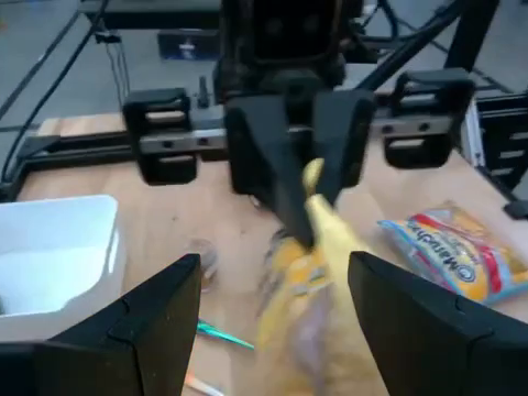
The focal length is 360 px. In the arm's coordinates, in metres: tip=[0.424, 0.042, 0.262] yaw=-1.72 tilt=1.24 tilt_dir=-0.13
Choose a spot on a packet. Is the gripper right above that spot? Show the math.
Packet: at (297, 297)
Spot straight below the gripper: (271, 340)
Offset right in the image ≈ 0.011 m
Offset up in the image ≈ 0.009 m
Image right, in the arm's axes = (cos(yaw), sin(yaw)) = (cos(-1.72), sin(-1.72)) = (-0.149, -0.989)
Image up, in the arm's axes = (-sin(yaw), cos(yaw)) = (0.989, -0.149)
Move = offset right * image right + offset up * image up = 0.011 * (-0.149, -0.989) + 0.009 * (0.989, -0.149) = (0.007, -0.012) m
Goal = tip + move = (0.424, 0.042) + (0.007, -0.012) = (0.431, 0.030) m
Length of the move = sqrt(0.007^2 + (-0.012)^2) = 0.014 m
Lined up (within 0.02 m)? 0.014 < 0.02, so yes
